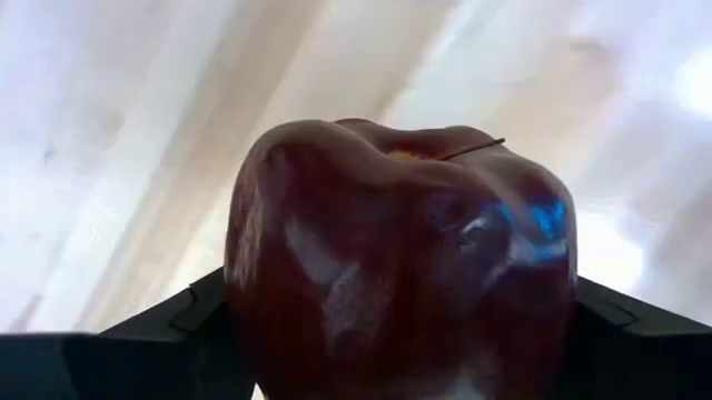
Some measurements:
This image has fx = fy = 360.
Distance from camera to the dark maroon toy apple seen at (x=402, y=267): does it exceed 3.9 inches?
no

please estimate depth for the point at (x=106, y=207)
Report lengths in inches.
5.8 inches

What's the z-distance of the point at (x=258, y=200) from the camera, in inches?
2.6 inches

Straight-line distance, the point at (x=258, y=200) to the dark maroon toy apple seen at (x=402, y=267), in inches?
1.1 inches

Measure the point at (x=501, y=348) to the point at (x=537, y=213), straight line. Report lengths in inches.
1.0 inches

